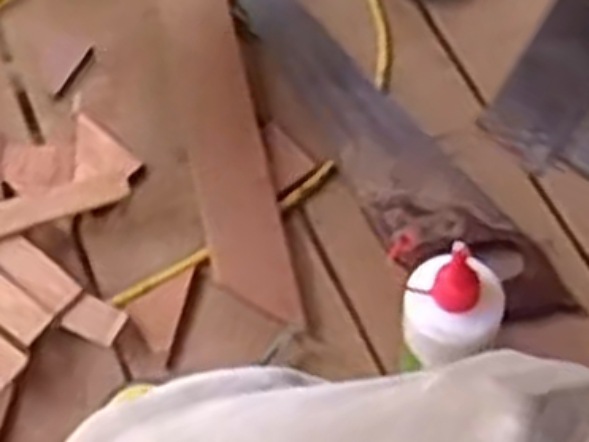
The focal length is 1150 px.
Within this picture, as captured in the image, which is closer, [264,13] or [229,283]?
[229,283]

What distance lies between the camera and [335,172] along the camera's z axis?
39.65 inches

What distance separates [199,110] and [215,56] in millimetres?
61

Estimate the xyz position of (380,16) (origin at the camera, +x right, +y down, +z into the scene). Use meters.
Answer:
(0.083, -0.197, 1.097)

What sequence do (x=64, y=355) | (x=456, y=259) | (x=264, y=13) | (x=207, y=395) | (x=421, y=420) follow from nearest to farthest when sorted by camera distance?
(x=421, y=420) < (x=207, y=395) < (x=456, y=259) < (x=64, y=355) < (x=264, y=13)

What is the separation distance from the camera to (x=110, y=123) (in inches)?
41.23

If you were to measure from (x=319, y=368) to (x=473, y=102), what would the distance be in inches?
11.85

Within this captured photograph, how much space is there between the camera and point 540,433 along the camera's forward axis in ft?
1.60

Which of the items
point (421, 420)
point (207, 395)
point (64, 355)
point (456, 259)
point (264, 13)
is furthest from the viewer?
point (264, 13)

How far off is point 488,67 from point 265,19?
21.9 cm

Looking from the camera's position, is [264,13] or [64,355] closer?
[64,355]

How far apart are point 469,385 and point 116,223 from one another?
54.6 centimetres

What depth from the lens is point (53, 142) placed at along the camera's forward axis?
104.6 centimetres

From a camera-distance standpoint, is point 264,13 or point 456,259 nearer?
point 456,259

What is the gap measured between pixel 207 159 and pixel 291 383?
1.576 feet

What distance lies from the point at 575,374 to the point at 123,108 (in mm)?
609

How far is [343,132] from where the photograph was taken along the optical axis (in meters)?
1.02

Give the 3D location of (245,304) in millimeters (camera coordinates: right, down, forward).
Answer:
(-40, 68, 952)

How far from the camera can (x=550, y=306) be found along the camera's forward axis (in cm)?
93.9

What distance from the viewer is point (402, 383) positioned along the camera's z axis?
0.53 meters

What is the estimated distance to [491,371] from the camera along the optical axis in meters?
0.52

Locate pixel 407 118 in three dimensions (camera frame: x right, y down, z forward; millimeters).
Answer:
(103, -94, 1043)

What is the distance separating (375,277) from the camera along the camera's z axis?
95.7cm
